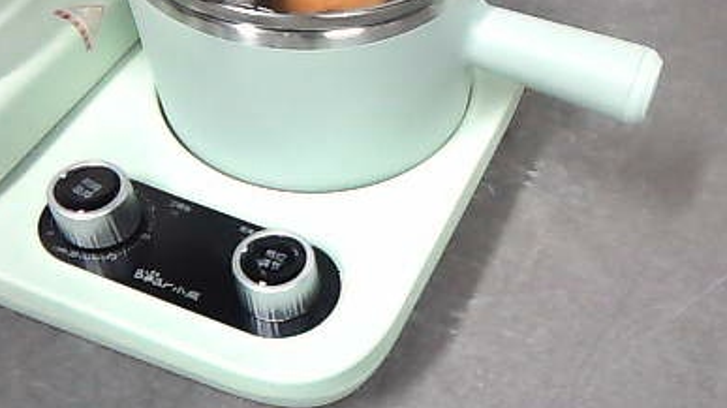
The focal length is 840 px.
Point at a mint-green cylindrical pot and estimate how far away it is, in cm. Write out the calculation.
Pixel: (322, 102)
Endpoints: (139, 31), (583, 31)
Span in pixels = 583 − 139 = 444 px
Real span ≈ 18.2 cm
Distance from the camera = focal length × real span ÷ span in pixels = 840 × 18.2 ÷ 444 = 34.4 cm
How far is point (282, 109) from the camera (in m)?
0.342
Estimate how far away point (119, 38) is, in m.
0.410
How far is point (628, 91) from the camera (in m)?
0.345
